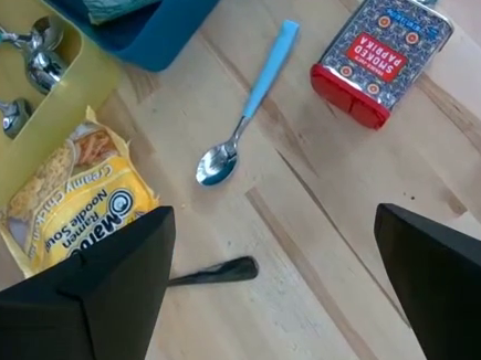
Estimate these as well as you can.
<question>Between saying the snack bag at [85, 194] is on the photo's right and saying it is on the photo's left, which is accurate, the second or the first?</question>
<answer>The second.</answer>
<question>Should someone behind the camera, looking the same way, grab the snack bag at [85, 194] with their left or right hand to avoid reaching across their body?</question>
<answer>Left.</answer>
